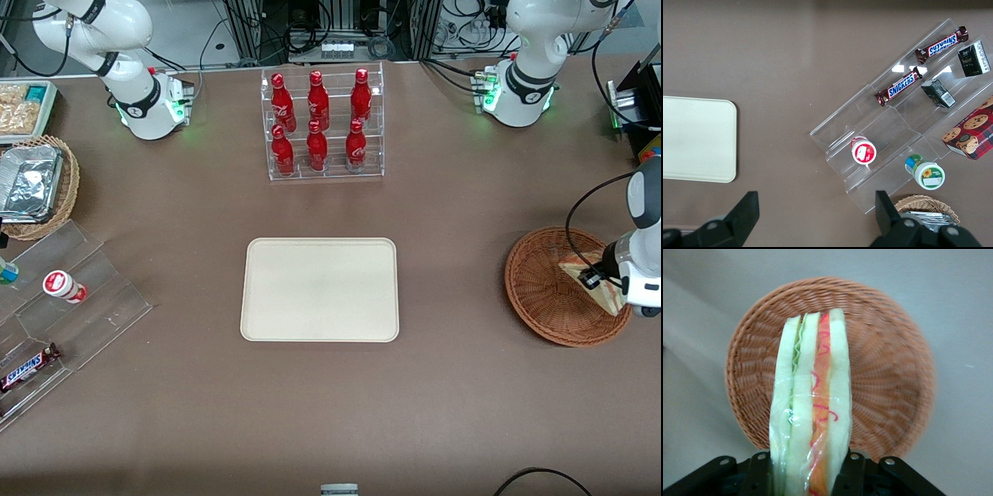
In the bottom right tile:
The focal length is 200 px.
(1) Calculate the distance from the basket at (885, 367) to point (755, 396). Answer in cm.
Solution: Somewhere around 21.2 cm.
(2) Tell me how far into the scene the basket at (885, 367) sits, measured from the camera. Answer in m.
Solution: 0.293 m from the camera.
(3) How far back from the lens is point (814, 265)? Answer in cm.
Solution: I'd say 28.6 cm.
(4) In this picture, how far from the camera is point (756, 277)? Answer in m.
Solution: It's 0.303 m away.
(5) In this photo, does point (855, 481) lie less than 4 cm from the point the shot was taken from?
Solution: No.
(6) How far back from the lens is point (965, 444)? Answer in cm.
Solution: 31.6 cm.
